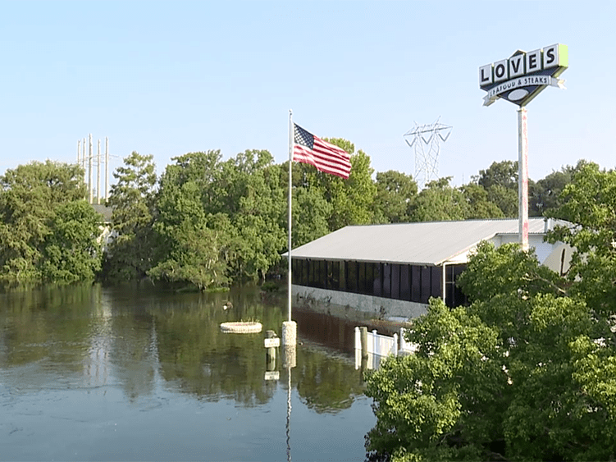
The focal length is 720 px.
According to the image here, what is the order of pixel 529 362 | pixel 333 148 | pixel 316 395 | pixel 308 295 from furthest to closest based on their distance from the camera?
pixel 308 295 > pixel 333 148 > pixel 316 395 > pixel 529 362

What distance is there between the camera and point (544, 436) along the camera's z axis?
1341 centimetres

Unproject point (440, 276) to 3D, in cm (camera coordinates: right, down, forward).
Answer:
(663, 231, 3577)

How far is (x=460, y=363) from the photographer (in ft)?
46.3

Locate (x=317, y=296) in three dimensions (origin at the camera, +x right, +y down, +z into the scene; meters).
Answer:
(0.66, 4.37, 47.59)

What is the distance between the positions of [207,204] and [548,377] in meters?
54.9

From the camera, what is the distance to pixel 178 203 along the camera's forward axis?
63.5 metres

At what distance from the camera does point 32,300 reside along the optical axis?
1965 inches

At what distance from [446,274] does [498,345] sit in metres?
21.0

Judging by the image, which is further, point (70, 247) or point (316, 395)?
point (70, 247)

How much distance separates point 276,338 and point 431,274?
12.2 metres

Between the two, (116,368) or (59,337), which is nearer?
(116,368)

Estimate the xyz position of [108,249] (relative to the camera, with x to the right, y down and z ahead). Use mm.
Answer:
(-20566, 1863, 74266)

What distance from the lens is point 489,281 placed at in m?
16.4

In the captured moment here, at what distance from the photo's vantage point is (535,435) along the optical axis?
1333 cm

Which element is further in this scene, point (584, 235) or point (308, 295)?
point (308, 295)

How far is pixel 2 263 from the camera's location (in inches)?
2670

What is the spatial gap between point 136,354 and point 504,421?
19294 millimetres

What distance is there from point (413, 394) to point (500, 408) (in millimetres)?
1920

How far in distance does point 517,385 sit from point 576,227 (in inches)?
175

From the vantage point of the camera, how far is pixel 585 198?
14.9m

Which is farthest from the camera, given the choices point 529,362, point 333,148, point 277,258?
point 277,258

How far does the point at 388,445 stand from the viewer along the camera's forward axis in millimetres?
15544
